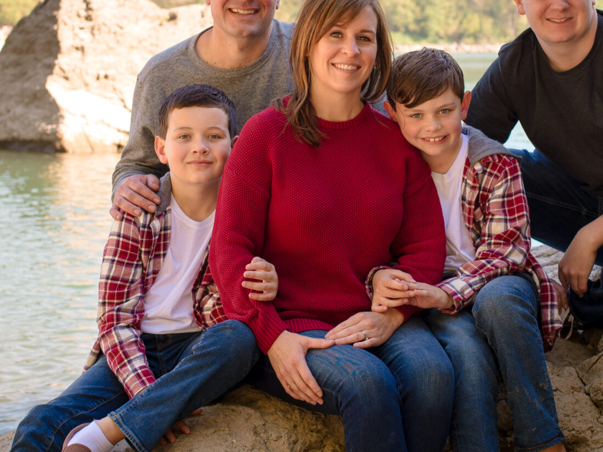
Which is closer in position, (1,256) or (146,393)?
(146,393)

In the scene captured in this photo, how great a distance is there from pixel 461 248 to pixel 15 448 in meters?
1.59

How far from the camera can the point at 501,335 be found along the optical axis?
3.29 m

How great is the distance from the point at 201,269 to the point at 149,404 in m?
0.58

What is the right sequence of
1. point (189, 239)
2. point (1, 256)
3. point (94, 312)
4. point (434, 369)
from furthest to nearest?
point (1, 256), point (94, 312), point (189, 239), point (434, 369)

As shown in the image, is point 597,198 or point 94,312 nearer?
point 597,198

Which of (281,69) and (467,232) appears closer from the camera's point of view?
(467,232)

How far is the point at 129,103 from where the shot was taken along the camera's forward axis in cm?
2079

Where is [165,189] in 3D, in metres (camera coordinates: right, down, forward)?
(-0.49, -0.13, 3.96)

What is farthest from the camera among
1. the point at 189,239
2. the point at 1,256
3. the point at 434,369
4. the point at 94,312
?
the point at 1,256

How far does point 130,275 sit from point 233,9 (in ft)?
3.98

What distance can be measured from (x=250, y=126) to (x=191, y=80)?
856 millimetres

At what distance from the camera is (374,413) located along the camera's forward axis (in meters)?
3.08

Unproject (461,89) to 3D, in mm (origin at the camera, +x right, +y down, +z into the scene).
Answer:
(549, -470, 3644)

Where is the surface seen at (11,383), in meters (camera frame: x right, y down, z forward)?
(-1.75, 0.96, 6.58)

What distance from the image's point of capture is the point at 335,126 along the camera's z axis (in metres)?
3.59

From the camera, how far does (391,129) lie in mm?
3639

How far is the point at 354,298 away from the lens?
11.3 ft

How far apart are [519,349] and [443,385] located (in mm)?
297

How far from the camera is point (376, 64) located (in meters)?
3.66

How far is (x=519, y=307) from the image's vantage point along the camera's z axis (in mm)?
3317

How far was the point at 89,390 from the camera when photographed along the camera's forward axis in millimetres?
3544

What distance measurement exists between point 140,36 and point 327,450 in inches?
683
